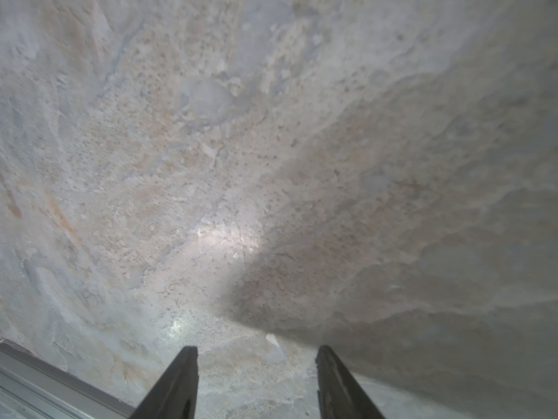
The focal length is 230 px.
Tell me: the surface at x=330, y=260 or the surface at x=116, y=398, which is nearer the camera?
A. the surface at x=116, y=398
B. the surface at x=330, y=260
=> B. the surface at x=330, y=260
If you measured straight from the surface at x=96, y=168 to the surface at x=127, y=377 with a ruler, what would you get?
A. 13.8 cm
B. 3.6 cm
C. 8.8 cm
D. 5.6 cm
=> A. 13.8 cm
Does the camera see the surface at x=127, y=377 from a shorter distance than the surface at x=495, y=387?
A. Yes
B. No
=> B. No
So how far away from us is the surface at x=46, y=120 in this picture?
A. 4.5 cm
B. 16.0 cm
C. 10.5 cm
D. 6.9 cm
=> C. 10.5 cm
